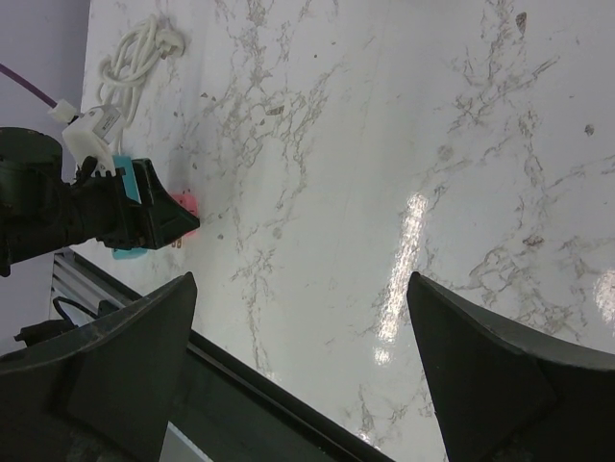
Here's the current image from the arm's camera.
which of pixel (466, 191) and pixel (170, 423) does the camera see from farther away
pixel (170, 423)
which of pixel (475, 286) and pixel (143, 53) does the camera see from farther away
pixel (143, 53)
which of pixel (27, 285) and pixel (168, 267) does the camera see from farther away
pixel (27, 285)
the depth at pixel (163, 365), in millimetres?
about 118 mm
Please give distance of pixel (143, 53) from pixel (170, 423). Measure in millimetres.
about 535 mm
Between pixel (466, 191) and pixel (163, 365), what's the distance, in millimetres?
about 264 mm
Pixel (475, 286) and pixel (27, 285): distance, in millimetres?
about 827 mm
